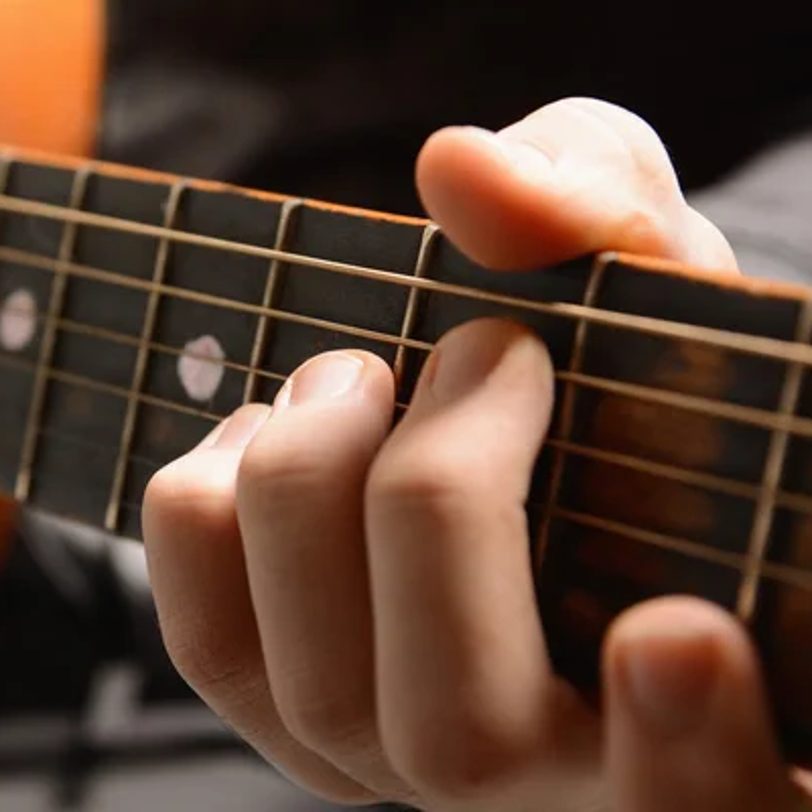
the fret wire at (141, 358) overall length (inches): 2
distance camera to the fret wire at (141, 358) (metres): 0.28
